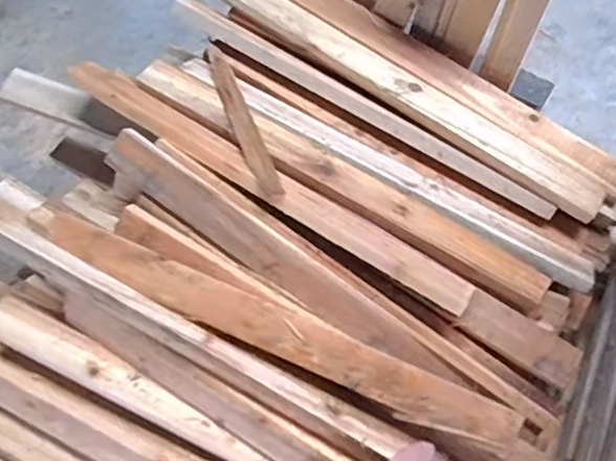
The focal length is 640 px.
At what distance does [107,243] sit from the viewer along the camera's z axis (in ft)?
2.080

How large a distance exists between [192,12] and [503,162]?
39.9 centimetres

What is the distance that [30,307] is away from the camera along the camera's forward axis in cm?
68.3

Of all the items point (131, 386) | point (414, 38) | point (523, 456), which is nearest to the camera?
point (523, 456)

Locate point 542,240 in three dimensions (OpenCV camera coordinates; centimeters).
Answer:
(25.2, 1.1, 68.4)

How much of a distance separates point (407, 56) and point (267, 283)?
31.0 cm

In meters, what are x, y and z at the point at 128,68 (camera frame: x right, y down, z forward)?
(-0.706, -0.636, 2.501)

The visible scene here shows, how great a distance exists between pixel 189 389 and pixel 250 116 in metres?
0.297

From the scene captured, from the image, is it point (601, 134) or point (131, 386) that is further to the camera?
point (601, 134)

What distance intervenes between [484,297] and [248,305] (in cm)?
23.9

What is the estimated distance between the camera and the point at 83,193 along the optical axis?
0.788 metres

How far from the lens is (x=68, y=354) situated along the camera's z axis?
663mm

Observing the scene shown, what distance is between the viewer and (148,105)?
0.685 meters

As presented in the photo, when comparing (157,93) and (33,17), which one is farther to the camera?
(33,17)

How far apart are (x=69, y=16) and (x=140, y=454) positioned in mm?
2207

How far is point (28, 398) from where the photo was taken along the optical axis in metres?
0.680

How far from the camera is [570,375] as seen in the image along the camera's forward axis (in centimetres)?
62.0

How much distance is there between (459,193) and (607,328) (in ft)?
0.922

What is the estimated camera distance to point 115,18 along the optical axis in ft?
8.164

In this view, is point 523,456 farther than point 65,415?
No

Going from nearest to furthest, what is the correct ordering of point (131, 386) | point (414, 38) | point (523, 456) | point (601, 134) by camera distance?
point (523, 456), point (131, 386), point (414, 38), point (601, 134)

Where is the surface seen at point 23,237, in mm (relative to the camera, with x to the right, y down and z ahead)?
(-276, 7, 618)

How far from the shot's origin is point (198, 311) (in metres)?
0.618
